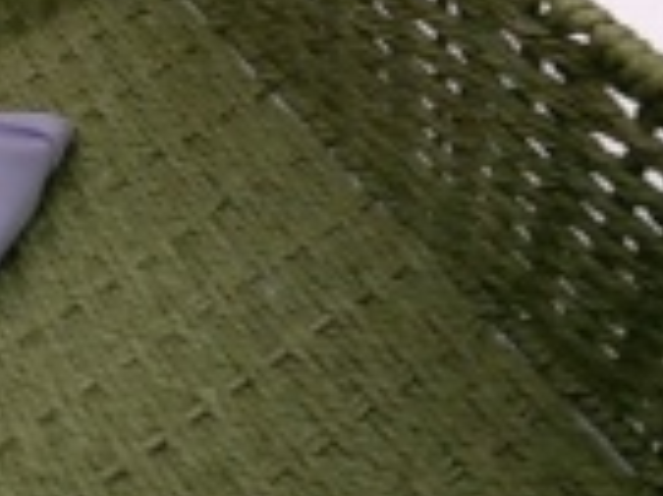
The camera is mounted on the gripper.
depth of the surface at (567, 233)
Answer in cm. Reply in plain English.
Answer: Looking through the camera, the surface at (567, 233) is about 21.7 cm away.
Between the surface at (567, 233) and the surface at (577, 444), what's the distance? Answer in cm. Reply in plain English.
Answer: The distance of the surface at (567, 233) from the surface at (577, 444) is about 5.9 cm.
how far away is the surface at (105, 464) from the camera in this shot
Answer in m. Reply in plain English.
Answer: The surface at (105, 464) appears at a camera distance of 0.259 m.
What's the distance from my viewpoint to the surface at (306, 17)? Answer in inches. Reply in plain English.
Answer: The camera sees the surface at (306, 17) at a depth of 10.5 in.
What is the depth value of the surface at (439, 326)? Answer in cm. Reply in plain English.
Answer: The range from the camera to the surface at (439, 326) is 26.9 cm.
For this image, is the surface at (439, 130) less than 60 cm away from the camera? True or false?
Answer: True.
